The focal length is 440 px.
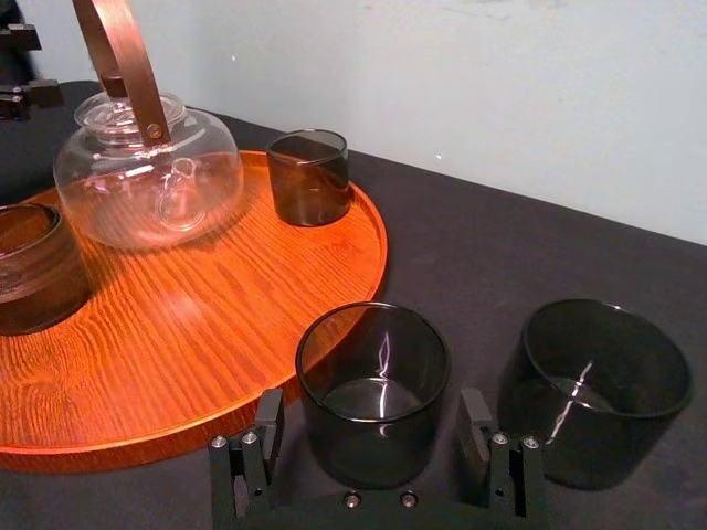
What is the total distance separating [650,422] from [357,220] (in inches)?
10.12

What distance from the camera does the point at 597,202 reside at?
1.244ft

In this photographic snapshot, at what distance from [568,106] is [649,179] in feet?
0.287

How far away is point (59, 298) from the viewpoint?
0.274 m

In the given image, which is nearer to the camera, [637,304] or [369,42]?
[637,304]

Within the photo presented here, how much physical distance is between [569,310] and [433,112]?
0.926ft

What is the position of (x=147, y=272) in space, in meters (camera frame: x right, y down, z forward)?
(-0.156, 0.000, 0.324)

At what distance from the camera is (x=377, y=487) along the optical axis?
0.636 feet

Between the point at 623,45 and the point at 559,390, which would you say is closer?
the point at 559,390

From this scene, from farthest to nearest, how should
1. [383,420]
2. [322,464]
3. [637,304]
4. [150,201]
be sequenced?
[150,201] > [637,304] > [322,464] > [383,420]

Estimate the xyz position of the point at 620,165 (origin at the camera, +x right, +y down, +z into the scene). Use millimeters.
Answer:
(217, -87, 353)

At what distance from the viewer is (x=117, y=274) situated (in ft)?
1.056

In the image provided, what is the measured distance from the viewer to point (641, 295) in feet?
0.960

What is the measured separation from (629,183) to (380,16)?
10.59 inches

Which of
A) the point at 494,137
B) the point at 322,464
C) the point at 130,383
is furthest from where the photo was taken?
the point at 494,137

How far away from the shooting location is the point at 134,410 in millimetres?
228

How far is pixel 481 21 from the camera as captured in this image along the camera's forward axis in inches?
14.15

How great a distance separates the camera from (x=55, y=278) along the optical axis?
26.7cm

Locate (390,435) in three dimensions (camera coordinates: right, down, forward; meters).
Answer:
(0.014, 0.064, 0.170)

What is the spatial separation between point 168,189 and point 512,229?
0.269 meters

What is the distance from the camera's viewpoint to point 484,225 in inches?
14.31

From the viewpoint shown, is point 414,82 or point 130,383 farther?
point 414,82

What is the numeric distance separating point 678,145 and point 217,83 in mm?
536
